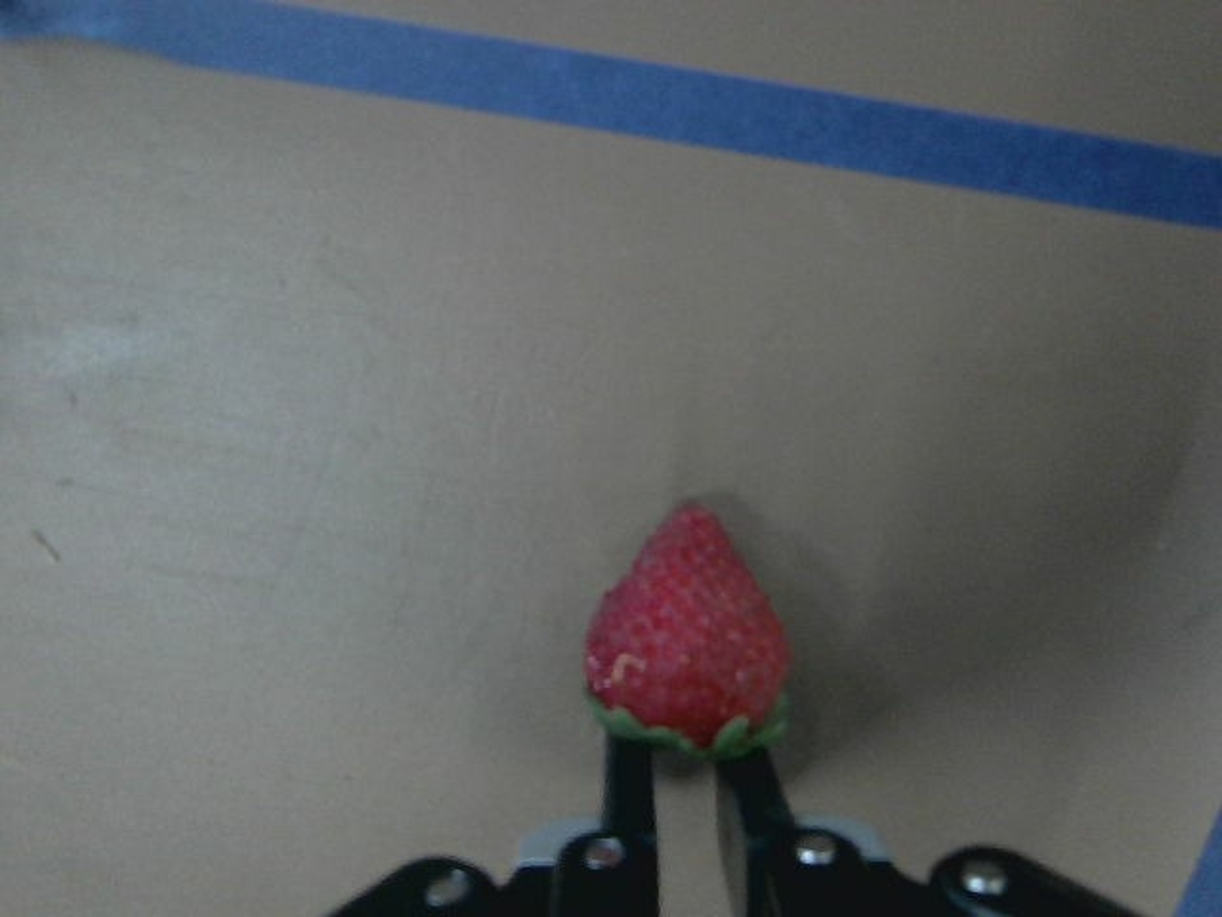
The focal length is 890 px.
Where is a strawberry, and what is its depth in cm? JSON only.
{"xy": [684, 640], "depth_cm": 13.0}
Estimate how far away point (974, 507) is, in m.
0.14
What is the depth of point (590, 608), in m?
0.15
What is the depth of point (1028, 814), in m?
0.16
